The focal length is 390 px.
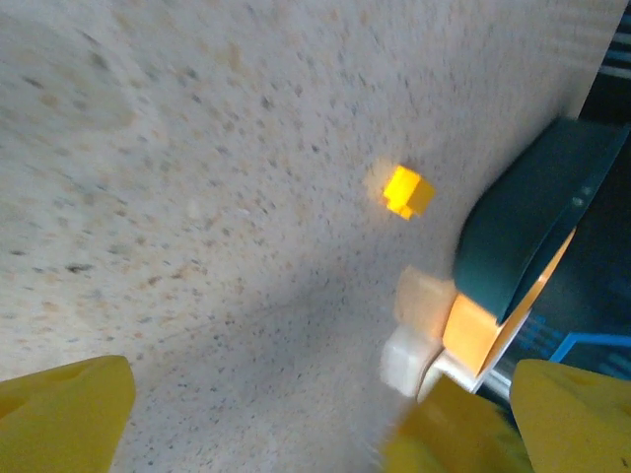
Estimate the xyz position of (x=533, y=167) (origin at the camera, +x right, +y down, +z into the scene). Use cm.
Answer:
(21.2, -6.7, 37.0)

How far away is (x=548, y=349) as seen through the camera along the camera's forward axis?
0.81 metres

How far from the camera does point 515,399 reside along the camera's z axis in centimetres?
9.1

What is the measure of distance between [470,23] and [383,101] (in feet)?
0.25

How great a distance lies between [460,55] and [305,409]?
0.27 m

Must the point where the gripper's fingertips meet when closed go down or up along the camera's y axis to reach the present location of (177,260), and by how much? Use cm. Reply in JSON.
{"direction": "up", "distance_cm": 2.5}

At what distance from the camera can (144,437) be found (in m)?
0.17

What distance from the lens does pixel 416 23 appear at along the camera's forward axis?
0.17 m

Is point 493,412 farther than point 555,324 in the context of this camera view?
No

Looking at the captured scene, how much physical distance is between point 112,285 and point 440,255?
301 mm

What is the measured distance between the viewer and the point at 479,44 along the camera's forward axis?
22.1 centimetres

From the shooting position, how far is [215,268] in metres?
0.15

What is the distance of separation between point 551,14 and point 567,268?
0.52m

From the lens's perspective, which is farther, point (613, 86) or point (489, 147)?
point (613, 86)

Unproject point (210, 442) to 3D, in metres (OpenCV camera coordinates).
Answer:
(-0.060, 0.119, 0.219)

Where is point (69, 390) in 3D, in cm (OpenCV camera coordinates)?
(-4.7, 2.9, 7.2)

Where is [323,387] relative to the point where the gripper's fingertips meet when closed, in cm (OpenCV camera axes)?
(0.6, 8.8, 21.5)

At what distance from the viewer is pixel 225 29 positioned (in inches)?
4.30

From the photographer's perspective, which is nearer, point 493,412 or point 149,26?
point 149,26

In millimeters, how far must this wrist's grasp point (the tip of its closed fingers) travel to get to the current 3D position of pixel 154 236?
72

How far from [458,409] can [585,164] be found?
0.30m

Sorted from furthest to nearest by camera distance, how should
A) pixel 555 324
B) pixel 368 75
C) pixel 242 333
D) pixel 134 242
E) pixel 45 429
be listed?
pixel 555 324, pixel 242 333, pixel 368 75, pixel 134 242, pixel 45 429

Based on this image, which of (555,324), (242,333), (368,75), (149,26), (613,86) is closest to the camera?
(149,26)

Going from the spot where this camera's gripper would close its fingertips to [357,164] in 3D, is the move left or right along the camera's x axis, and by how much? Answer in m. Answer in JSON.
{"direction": "right", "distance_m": 0.019}

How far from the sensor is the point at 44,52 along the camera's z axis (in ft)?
0.27

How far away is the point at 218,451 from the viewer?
23.0cm
